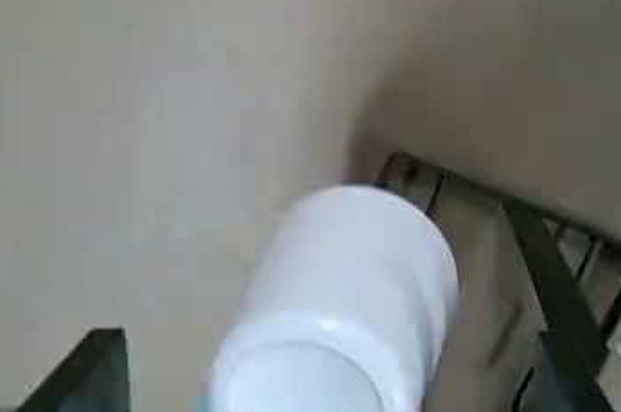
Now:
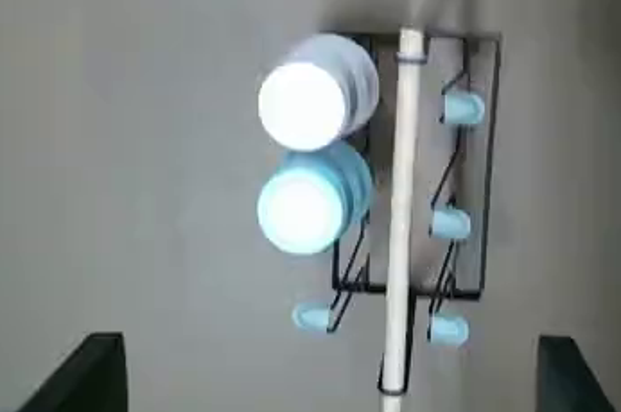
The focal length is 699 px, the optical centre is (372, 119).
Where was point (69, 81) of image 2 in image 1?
out of view
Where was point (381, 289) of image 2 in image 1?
out of view
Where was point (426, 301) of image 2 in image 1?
out of view
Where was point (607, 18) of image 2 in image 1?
out of view
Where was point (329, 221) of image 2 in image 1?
out of view
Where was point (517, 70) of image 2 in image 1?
out of view
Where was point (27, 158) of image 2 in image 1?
out of view
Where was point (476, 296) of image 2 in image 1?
out of view
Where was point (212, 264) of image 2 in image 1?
out of view
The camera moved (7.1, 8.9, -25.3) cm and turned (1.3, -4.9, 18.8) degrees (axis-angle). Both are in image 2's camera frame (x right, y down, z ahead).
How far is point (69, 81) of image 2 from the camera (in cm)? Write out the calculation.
In image 1: out of view, so can't triangulate
Depth by eye ≈ 61.7 cm
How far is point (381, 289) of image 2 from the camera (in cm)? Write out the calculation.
In image 1: out of view, so can't triangulate
Depth by eye ≈ 61.2 cm
